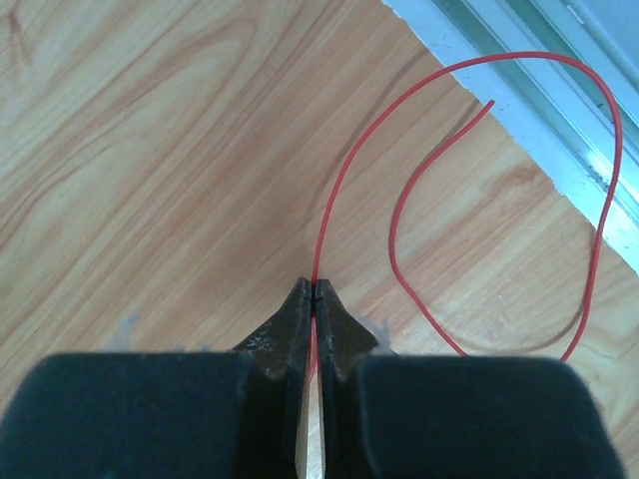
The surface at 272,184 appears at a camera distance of 5.9 inches.
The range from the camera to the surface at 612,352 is 6.2 inches.
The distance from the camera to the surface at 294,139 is 5.8 inches.
